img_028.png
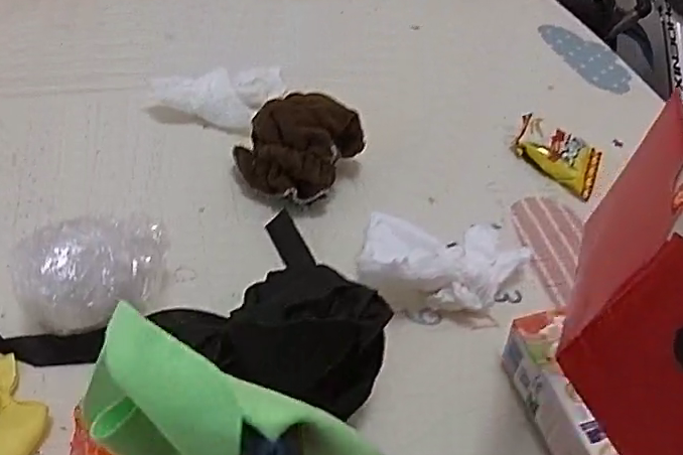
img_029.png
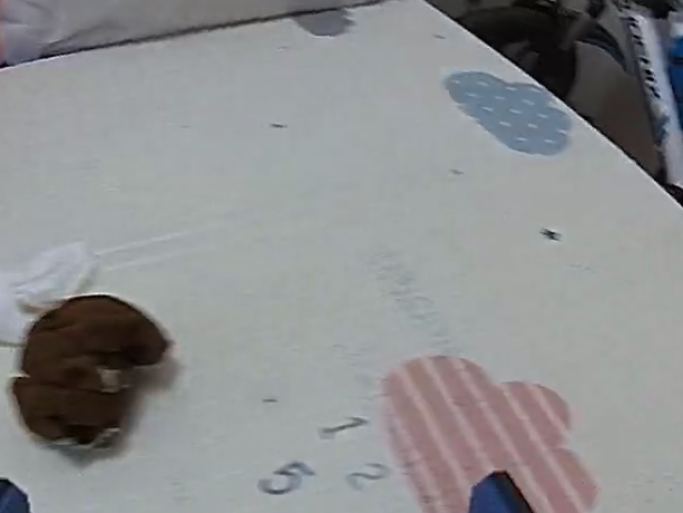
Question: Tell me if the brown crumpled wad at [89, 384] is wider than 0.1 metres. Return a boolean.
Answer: False

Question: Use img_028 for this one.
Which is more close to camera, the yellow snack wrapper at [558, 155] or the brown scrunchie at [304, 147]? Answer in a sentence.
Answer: The nearer to the camera, of the yellow snack wrapper at [558, 155] and the brown scrunchie at [304, 147], is the brown scrunchie.

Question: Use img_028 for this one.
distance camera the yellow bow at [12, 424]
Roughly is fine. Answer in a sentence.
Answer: From the look of it, the yellow bow at [12, 424] is 0.30 metres from the camera.

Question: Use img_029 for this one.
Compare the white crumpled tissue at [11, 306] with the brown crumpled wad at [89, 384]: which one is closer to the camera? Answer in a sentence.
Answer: Of the white crumpled tissue at [11, 306] and the brown crumpled wad at [89, 384], the shallower in depth is the brown crumpled wad.

